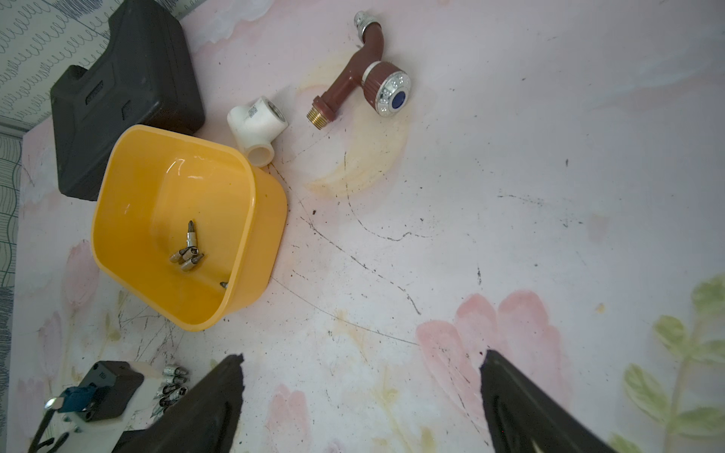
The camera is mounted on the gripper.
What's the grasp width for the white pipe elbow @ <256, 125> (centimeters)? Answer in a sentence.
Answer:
The white pipe elbow @ <256, 125> is approximately 5.8 centimeters in width.
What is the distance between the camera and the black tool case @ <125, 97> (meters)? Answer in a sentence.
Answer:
The distance between the lens and the black tool case @ <125, 97> is 0.313 meters.
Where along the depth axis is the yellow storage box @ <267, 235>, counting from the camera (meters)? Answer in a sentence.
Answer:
The depth of the yellow storage box @ <267, 235> is 0.247 meters.
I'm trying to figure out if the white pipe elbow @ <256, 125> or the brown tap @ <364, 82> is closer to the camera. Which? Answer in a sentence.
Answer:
Looking at the white pipe elbow @ <256, 125> and the brown tap @ <364, 82>, what sits nearer the lens is the brown tap.
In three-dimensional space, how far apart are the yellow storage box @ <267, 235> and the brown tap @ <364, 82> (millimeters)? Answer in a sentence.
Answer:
The segment joining the yellow storage box @ <267, 235> and the brown tap @ <364, 82> has a length of 161 millimeters.
